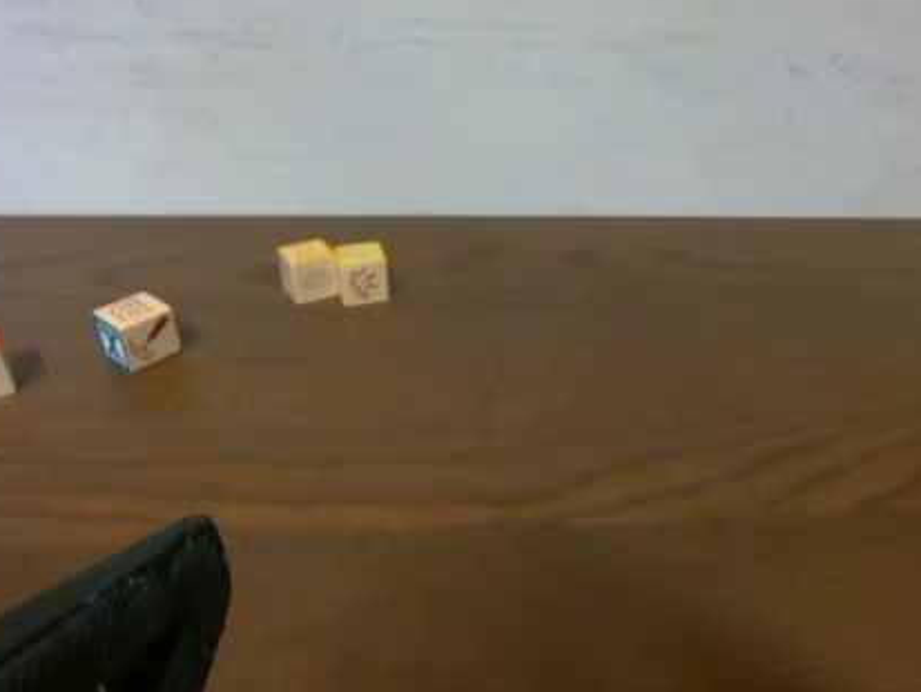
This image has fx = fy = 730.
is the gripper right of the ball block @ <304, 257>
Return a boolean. true
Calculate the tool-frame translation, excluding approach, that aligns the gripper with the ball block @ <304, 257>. left: 17.1 cm, down: 9.0 cm
